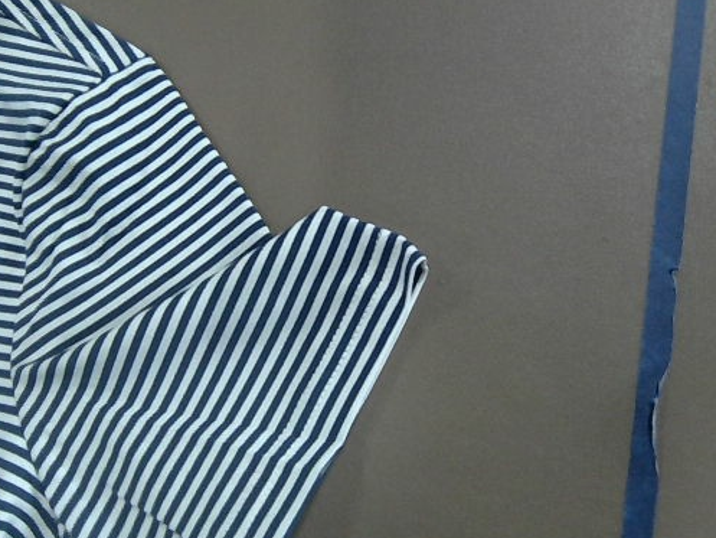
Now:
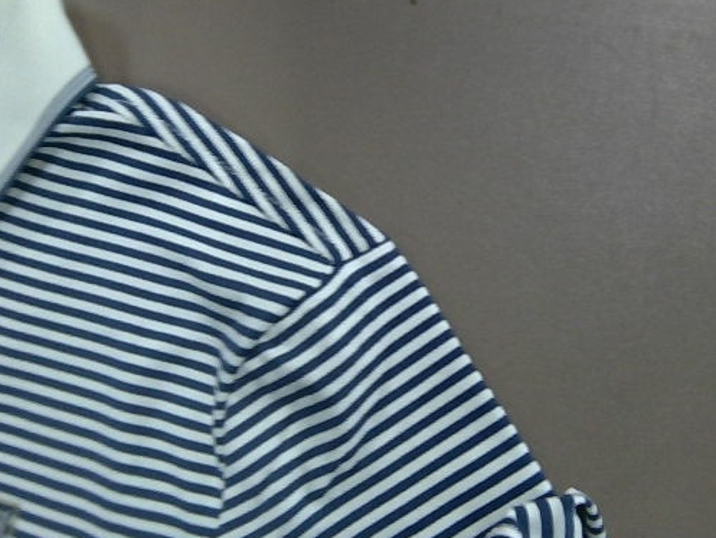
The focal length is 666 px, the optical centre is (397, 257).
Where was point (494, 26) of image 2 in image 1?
out of view
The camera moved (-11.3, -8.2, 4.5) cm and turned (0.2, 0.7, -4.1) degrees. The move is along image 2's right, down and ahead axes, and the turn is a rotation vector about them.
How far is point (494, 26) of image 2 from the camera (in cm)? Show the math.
Same point in image 1: out of view, so can't triangulate
Estimated depth: about 24.1 cm
